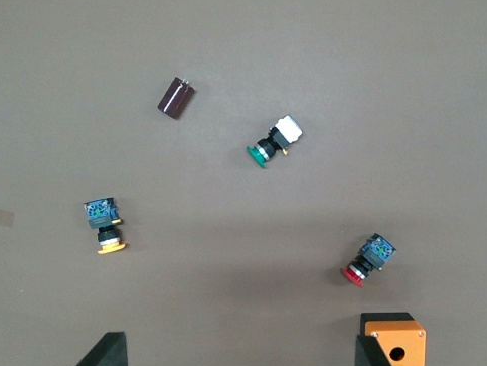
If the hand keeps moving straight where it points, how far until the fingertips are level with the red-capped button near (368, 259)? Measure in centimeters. roughly 39.3 centimeters
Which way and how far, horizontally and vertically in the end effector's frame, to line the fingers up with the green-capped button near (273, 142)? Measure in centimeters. right: 1.9 centimeters / up: 9.6 centimeters
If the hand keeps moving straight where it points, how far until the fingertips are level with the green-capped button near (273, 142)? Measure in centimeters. roughly 39.5 centimeters
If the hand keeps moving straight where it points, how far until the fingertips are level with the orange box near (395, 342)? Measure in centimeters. roughly 36.2 centimeters
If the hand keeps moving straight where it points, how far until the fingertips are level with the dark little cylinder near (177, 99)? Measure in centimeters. roughly 39.6 centimeters
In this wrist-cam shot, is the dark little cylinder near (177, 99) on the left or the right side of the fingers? left
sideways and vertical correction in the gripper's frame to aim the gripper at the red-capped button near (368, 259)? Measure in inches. right: 6.2 inches / down: 2.8 inches
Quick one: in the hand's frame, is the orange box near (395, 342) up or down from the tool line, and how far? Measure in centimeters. down: 18.2 centimeters
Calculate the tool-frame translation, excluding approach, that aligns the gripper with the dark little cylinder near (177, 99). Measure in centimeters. left: 11.4 centimeters / up: 15.6 centimeters
